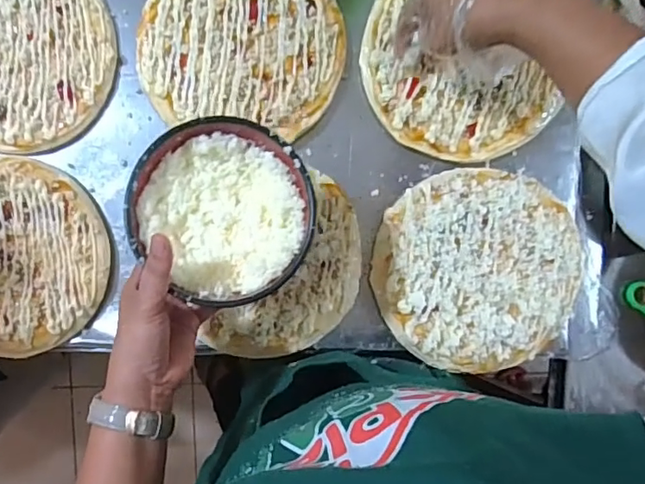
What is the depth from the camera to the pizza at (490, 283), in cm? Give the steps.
Edge pixels: (369, 271), (584, 271)
True size across the view ≈ 21.4 cm
Size in pixels = 584 − 369 = 215 px
Focal length ≈ 550 px
Distance = focal length × true size ÷ size in pixels = 550 × 21.4 ÷ 215 = 54.7 cm
